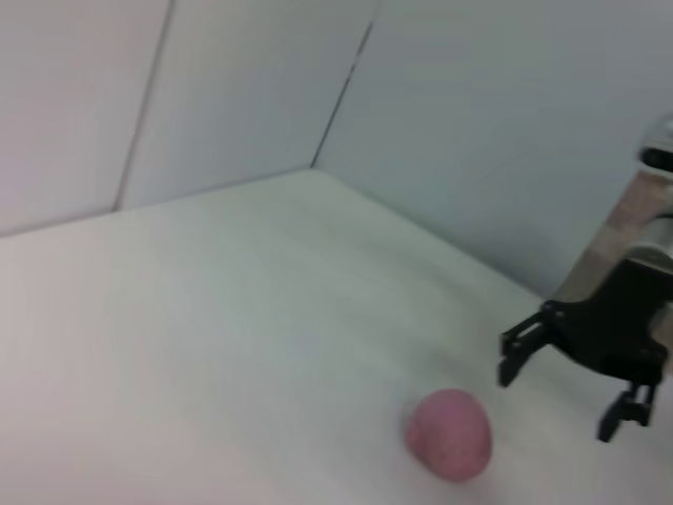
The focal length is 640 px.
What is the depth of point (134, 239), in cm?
59.5
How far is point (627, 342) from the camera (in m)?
0.428
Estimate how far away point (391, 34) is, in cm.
87.1
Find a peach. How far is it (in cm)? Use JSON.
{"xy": [451, 433], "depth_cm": 45.8}
